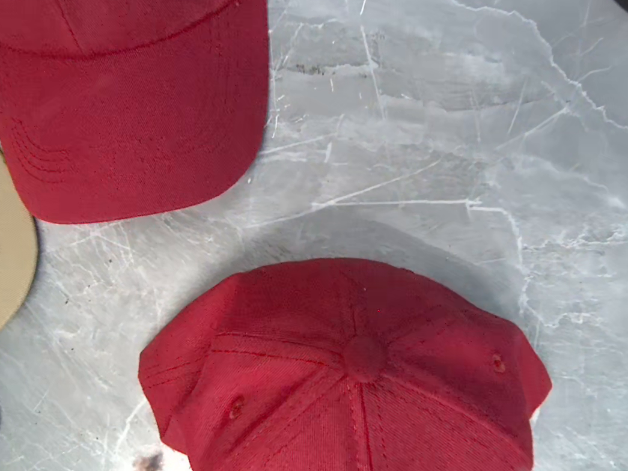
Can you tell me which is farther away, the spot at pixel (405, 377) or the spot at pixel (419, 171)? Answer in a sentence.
Of the spot at pixel (405, 377) and the spot at pixel (419, 171), the one farther from the camera is the spot at pixel (419, 171).
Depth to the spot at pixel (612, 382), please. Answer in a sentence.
Seen from the camera, the spot at pixel (612, 382) lies at a depth of 8.9 inches.
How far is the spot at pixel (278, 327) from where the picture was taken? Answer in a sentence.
The spot at pixel (278, 327) is at a depth of 6.5 inches.
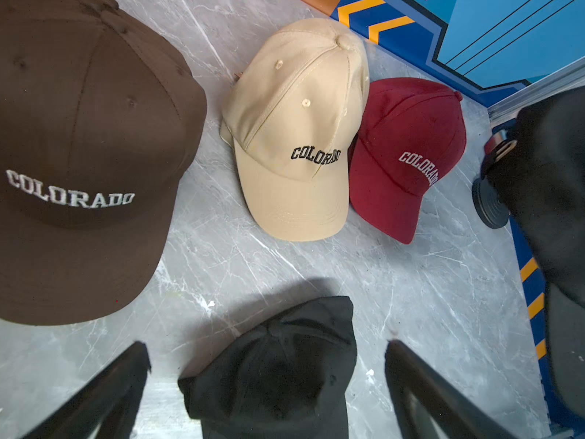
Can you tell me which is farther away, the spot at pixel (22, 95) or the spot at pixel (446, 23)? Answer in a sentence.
Of the spot at pixel (22, 95) and the spot at pixel (446, 23), the one farther from the camera is the spot at pixel (446, 23).
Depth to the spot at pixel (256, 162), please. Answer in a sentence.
Seen from the camera, the spot at pixel (256, 162) lies at a depth of 12.3 inches.
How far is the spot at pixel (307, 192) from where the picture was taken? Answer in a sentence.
The spot at pixel (307, 192) is at a depth of 13.2 inches.
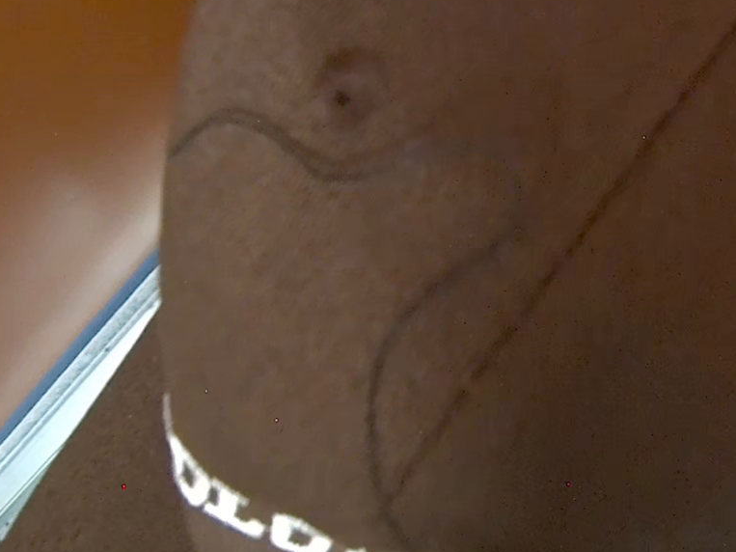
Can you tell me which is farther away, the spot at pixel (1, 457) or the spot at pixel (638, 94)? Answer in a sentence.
Of the spot at pixel (1, 457) and the spot at pixel (638, 94), the one farther from the camera is the spot at pixel (1, 457).
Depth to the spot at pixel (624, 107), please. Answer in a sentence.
Seen from the camera, the spot at pixel (624, 107) lies at a depth of 2.9 inches.
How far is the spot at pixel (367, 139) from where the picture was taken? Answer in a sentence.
The spot at pixel (367, 139) is at a depth of 3.2 inches.
